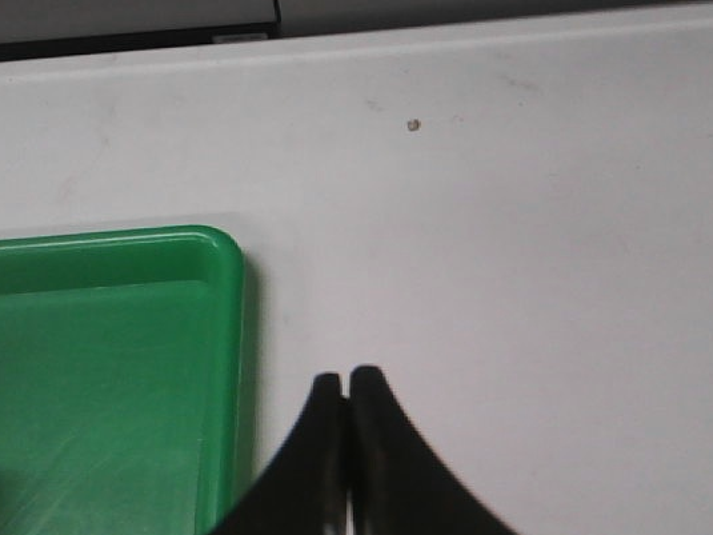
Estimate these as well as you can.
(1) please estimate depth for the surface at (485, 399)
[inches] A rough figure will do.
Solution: 13 in.
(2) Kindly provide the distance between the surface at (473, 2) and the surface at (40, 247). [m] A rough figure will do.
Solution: 0.33 m.
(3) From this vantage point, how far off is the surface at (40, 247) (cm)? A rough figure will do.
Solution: 35 cm.
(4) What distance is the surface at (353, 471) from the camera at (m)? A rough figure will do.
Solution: 0.09 m.
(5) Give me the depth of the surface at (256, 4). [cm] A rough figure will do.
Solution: 45 cm.
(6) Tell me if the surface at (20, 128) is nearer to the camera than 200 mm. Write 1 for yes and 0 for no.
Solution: 0
